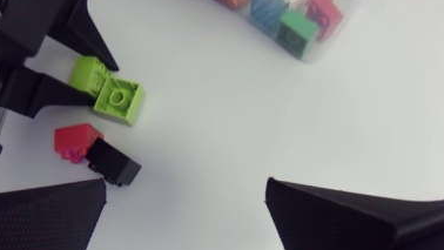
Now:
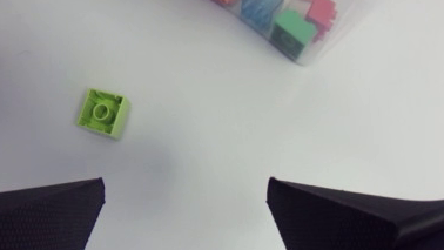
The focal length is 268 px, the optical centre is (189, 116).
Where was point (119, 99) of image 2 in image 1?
[135, 86]
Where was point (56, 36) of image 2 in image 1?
hidden
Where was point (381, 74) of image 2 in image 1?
[382, 73]
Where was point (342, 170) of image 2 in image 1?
[347, 161]
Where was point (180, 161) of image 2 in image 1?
[190, 147]
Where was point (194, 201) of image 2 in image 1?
[203, 186]
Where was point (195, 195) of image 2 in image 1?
[204, 180]
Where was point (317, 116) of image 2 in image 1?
[322, 109]
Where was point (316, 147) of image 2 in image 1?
[321, 137]
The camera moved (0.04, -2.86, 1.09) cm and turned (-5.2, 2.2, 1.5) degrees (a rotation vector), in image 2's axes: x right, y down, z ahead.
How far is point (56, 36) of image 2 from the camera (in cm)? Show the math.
Same point in image 1: hidden, so can't triangulate
Estimated depth ≈ 24.3 cm
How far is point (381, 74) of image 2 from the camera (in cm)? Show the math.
Same point in image 1: (382, 73)
Lens distortion: too large to triangulate
Estimated depth ≈ 21.1 cm
